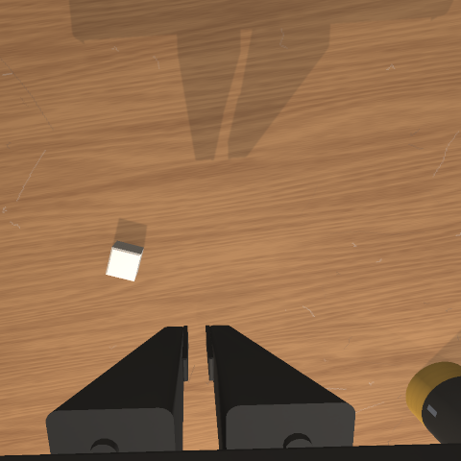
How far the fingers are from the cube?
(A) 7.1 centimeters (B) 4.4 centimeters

A

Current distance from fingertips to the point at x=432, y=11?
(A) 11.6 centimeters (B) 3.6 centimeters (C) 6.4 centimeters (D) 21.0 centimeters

D

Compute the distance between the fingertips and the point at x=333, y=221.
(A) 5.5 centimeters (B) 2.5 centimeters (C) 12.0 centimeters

C

